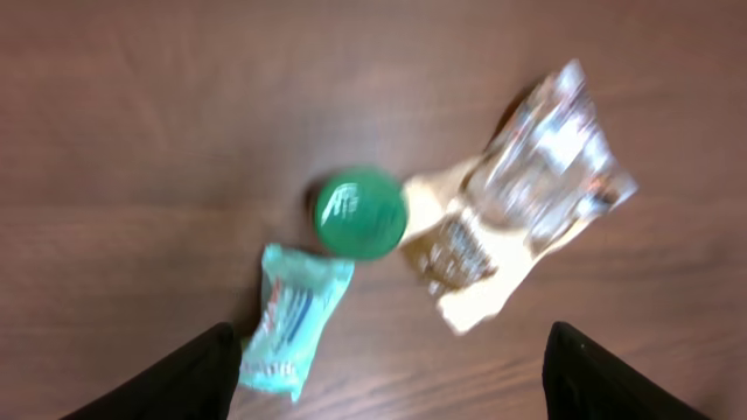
(1) If the pale green plastic wipes pack were pushed directly away from the printed snack wrapper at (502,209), would it move to the left or right in the image?
Solution: left
(2) Poking the pale green plastic wipes pack so it drifts away from the printed snack wrapper: right or left side, as the camera sees it?
Solution: right
(3) If you cropped rows off the bottom of the photo one at a time, which of the printed snack wrapper or the pale green plastic wipes pack would disappear first?
Solution: the pale green plastic wipes pack
(4) If paint floods the photo upward from the bottom, does the pale green plastic wipes pack stay clear of it longer than the printed snack wrapper?
Solution: no
